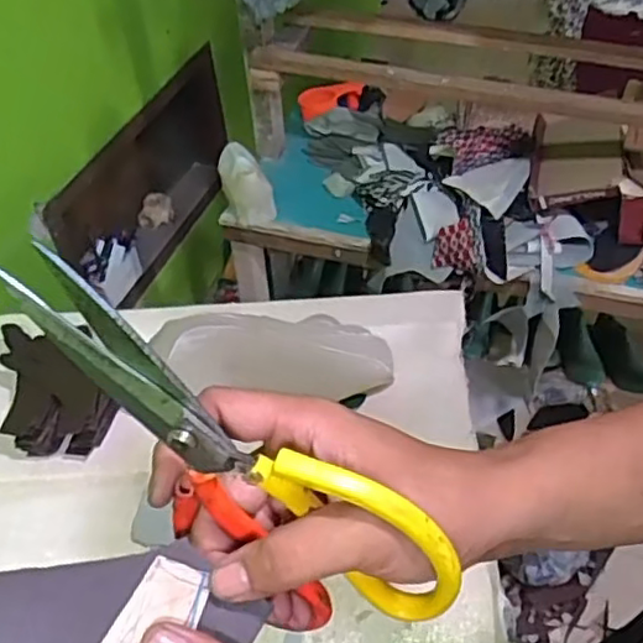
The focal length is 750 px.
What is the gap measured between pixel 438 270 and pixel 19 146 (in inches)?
28.59

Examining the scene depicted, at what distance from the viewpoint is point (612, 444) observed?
34.6 centimetres

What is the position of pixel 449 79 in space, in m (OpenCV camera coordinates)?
(0.192, -0.363, 1.097)

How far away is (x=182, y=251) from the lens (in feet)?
5.945

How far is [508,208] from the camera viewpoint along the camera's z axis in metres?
1.158

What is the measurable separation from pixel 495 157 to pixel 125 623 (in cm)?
109.7

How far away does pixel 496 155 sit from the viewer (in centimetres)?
124.3

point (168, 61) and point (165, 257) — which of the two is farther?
point (165, 257)

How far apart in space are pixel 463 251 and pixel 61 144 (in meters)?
0.740

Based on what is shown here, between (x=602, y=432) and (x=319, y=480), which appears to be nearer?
(x=319, y=480)

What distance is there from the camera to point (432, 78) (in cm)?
110.1

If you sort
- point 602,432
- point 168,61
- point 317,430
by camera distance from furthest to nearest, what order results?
1. point 168,61
2. point 602,432
3. point 317,430

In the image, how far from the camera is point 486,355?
4.973ft

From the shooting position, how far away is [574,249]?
3.794ft

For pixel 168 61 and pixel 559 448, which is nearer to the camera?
pixel 559 448

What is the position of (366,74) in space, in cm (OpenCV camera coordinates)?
(7.0, -38.1, 113.7)

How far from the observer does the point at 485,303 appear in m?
1.232

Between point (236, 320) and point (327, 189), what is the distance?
450mm

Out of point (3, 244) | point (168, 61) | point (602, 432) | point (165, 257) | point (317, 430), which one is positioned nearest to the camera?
point (317, 430)

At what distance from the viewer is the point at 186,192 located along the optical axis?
182.6 cm

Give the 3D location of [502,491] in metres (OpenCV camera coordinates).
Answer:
(0.077, 0.072, 0.317)

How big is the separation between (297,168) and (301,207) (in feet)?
0.320

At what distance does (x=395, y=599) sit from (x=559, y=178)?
1.048 metres
